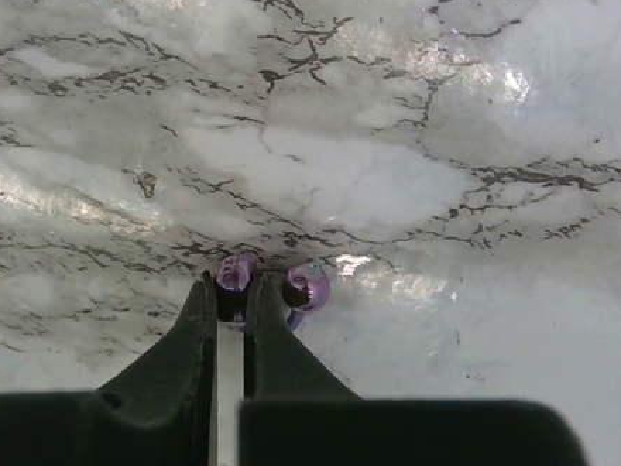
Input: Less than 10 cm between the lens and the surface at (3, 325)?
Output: no
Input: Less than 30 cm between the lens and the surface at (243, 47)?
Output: yes
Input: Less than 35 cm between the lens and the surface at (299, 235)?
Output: yes
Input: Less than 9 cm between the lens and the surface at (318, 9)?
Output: no
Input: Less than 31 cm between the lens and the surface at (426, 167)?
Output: yes
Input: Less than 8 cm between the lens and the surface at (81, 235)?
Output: no
